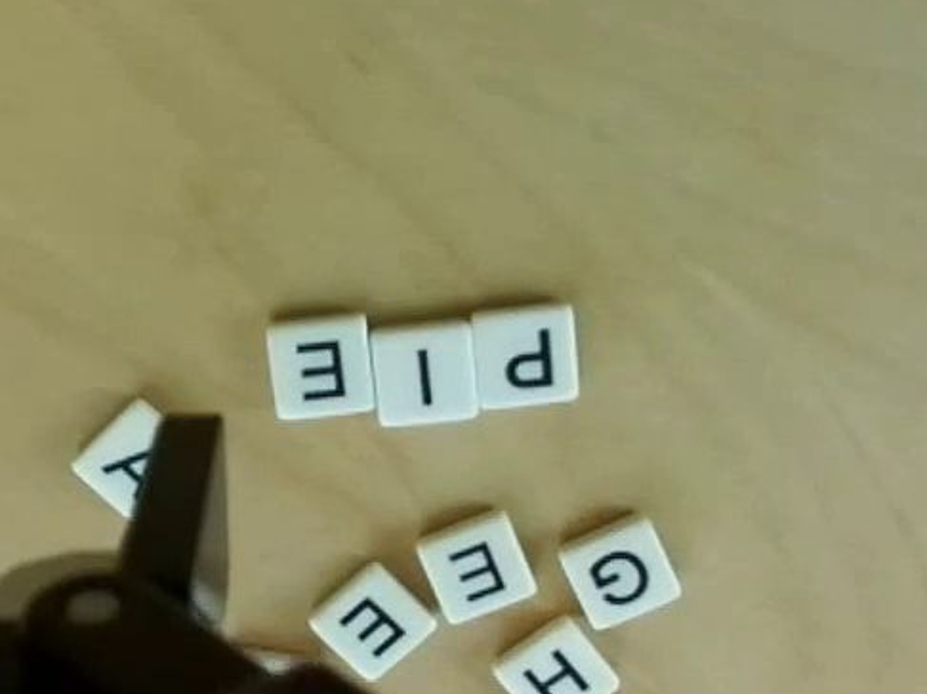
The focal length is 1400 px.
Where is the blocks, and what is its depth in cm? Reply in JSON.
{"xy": [477, 565], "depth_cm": 26.9}
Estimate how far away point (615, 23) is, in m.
0.243
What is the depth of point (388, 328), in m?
0.259
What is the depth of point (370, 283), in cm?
25.7
